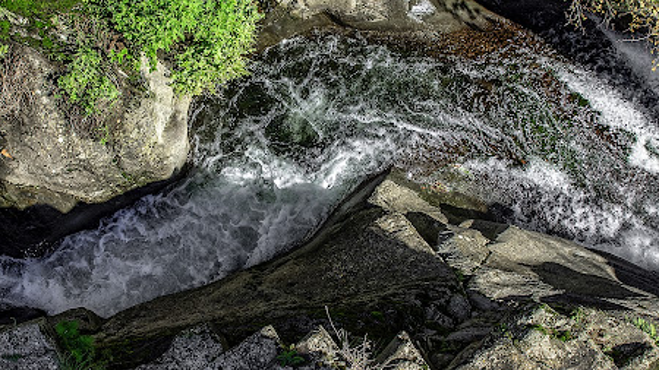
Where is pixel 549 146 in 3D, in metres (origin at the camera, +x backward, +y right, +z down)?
(-9.78, 3.26, -0.56)

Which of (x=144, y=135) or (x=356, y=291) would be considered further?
(x=144, y=135)

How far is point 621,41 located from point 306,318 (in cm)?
651

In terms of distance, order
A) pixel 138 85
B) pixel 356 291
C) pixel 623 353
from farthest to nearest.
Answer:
pixel 138 85, pixel 356 291, pixel 623 353

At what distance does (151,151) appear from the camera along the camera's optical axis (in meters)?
8.46

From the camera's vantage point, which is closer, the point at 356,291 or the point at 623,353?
the point at 623,353

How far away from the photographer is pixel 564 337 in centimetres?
539

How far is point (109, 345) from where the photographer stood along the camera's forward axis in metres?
5.94

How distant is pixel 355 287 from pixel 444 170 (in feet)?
11.3

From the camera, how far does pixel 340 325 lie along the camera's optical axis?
5.77m

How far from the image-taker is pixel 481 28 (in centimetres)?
956

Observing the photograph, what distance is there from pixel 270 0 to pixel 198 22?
140 centimetres

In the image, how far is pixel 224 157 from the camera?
9.47 meters

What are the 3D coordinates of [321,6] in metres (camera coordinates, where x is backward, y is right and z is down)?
(-9.27, -0.14, -2.61)

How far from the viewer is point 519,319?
545 cm

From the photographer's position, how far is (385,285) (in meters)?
6.65

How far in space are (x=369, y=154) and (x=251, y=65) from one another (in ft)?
7.39

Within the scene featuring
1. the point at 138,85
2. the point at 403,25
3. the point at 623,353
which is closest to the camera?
the point at 623,353

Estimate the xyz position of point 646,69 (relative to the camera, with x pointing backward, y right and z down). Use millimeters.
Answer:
(-9625, 4530, -1656)

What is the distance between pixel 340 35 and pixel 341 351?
572cm

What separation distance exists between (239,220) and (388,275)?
10.8 feet

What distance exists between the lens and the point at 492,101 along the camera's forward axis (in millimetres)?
9767

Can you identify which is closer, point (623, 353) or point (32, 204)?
point (623, 353)
